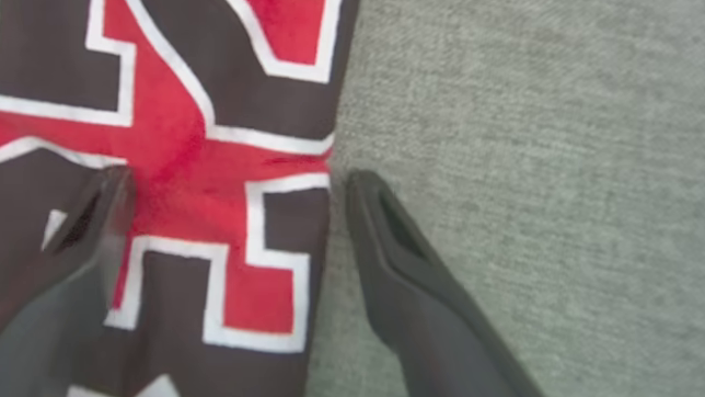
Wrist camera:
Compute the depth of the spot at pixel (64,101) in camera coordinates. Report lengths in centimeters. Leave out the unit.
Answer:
8.9
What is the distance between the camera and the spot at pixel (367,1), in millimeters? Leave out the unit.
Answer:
102
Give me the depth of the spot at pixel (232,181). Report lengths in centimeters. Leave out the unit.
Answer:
9.4
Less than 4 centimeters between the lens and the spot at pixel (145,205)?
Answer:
Nope.
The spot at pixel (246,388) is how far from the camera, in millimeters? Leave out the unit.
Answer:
91
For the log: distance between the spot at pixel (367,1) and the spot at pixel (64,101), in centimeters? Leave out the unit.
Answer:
6.0
